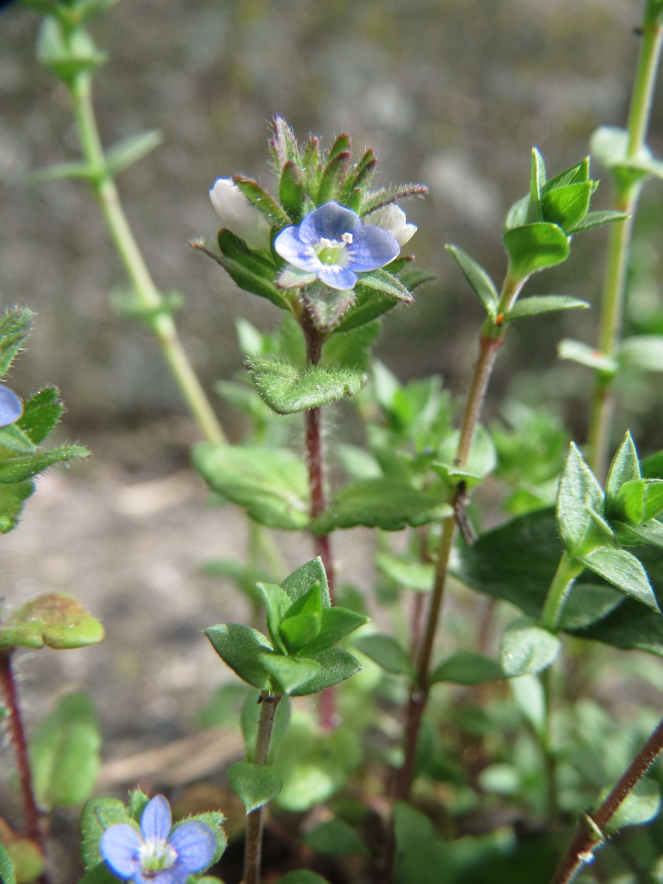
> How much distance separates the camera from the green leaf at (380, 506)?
The camera is 4 cm from the green leaf at (380, 506).
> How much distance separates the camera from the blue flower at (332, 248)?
The camera is 3 cm from the blue flower at (332, 248).
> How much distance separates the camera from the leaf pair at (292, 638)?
The camera is 3 cm from the leaf pair at (292, 638).
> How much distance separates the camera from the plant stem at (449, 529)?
The camera is 4 cm from the plant stem at (449, 529).
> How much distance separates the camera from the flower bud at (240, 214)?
The camera is 3 cm from the flower bud at (240, 214).
